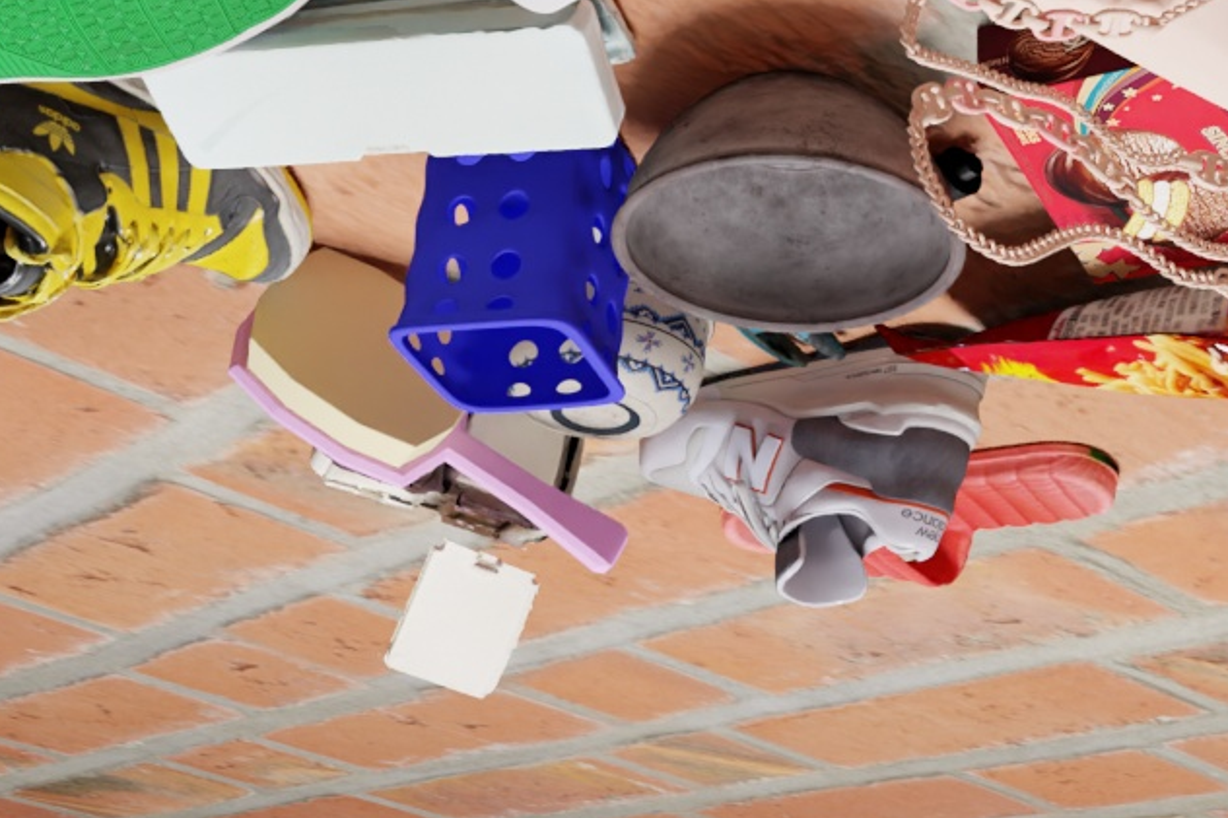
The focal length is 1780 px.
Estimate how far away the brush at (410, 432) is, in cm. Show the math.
Edges: (287, 276), (606, 573)
Physical span across the view ≈ 22.3 cm
Span in the image = √((606 - 287)² + (573 - 276)²) = 436 px
Depth = focal length × physical span / span in the image = 1780 × 22.3 / 436 = 91.0 cm
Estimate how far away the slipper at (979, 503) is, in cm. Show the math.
Edges: (736, 544), (1108, 453)
Physical span across the view ≈ 23.4 cm
Span in the image = √((1108 - 736)² + (544 - 453)²) = 383 px
Depth = focal length × physical span / span in the image = 1780 × 23.4 / 383 = 108.8 cm
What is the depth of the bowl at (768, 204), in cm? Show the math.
Edges: (614, 246), (965, 246)
Physical span across the view ≈ 14.9 cm
Span in the image = 965 - 614 = 351 px
Depth = focal length × physical span / span in the image = 1780 × 14.9 / 351 = 75.6 cm
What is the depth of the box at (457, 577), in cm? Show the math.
Edges: (480, 416), (480, 699)
Physical span across the view ≈ 15.4 cm
Span in the image = 699 - 416 = 283 px
Depth = focal length × physical span / span in the image = 1780 × 15.4 / 283 = 96.9 cm
